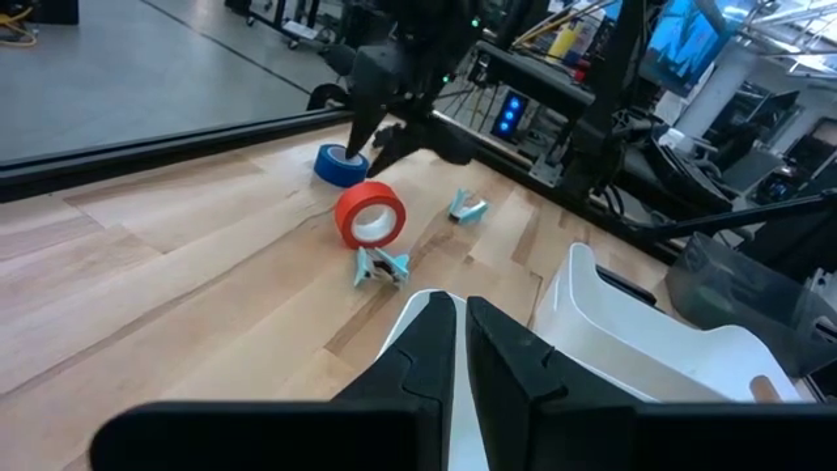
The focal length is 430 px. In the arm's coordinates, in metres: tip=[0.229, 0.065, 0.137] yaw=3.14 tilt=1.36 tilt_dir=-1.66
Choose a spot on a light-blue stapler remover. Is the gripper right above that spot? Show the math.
Light-blue stapler remover: pixel (381, 267)
Going straight down, the gripper lands: below the image
Offset right in the image ≈ 0.010 m
Offset up in the image ≈ 0.217 m
Image right, in the arm's axes = (cos(yaw), sin(yaw)) = (cos(3.14), sin(3.14)) = (-1.000, 0.002)
Image up, in the arm's axes = (-sin(yaw), cos(yaw)) = (-0.002, -1.000)
Move = offset right × image right + offset up × image up = 0.010 × (-1.000, 0.002) + 0.217 × (-0.002, -1.000) = (-0.010, -0.217) m
New position = tip + move = (0.229, 0.065) + (-0.010, -0.217) = (0.219, -0.152) m
Distance to move = √((-0.010)² + (-0.217)²) = 0.217 m
Lined up (within 0.02 m)? 0.217 ≥ 0.02, so no
